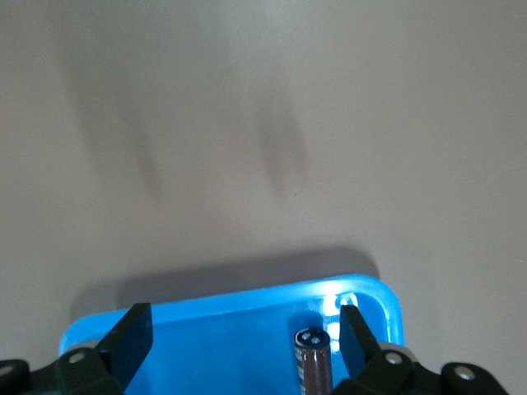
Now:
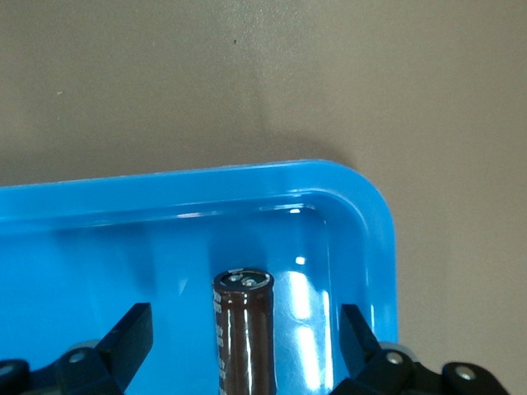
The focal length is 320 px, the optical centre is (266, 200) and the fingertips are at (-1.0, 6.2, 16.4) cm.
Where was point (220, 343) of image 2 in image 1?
[301, 377]
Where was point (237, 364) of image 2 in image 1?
[313, 389]
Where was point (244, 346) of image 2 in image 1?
[316, 379]
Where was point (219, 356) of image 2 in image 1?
[301, 384]
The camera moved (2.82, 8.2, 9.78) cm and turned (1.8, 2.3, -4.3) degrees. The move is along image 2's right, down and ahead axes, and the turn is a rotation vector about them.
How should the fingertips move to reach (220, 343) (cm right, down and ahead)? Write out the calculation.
Match in image 1: (301, 377)
Lens distortion: small
Without the rotation = (301, 377) rotated by (-1.8, -2.3, 4.3) degrees = (275, 392)
Disparity in x = 275 - 220 = 55 px
Pixels from centre = 275 - 266 = 9 px
Depth = (focal length * move right - pixels from centre * move ahead) / disparity = (320 * 2.82 - 9 * 9.78) / 55 = (902.4 - 88.02) / 55 = 814.38 / 55 = 14.8 cm
Right of the camera = (x - centre x) * depth / focal length = (220 - 266) * 14.8 / 320 = -2.1 cm
Down from the camera = (y - centre y) * depth / focal length = (343 - 200) * 14.8 / 320 = 6.6 cm
Offset = (right, down, depth) - fingertips = (-2.1, 6.6, 14.8) - (-1.0, 6.2, 16.4) = (-1.1, 0.4, -1.6) cm
If I closed now, would that point be between the fingertips? yes
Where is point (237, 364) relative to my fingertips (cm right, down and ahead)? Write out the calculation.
Match in image 1: (313, 389)
Lens distortion: small
Without the rotation = (313, 389) rotated by (-1.8, -2.3, 4.3) degrees = (286, 405)
Disparity in x = 286 - 237 = 49 px
Pixels from centre = 286 - 266 = 20 px
Depth = (focal length * move right - pixels from centre * move ahead) / disparity = (320 * 2.82 - 20 * 9.78) / 49 = (902.4 - 195.6) / 49 = 706.8 / 49 = 14.4 cm
Right of the camera = (x - centre x) * depth / focal length = (237 - 266) * 14.4 / 320 = -1.3 cm
Down from the camera = (y - centre y) * depth / focal length = (364 - 200) * 14.4 / 320 = 7.4 cm
Offset = (right, down, depth) - fingertips = (-1.3, 7.4, 14.4) - (-1.0, 6.2, 16.4) = (-0.3, 1.2, -2.0) cm
If I closed now, would that point be between the fingertips? maybe
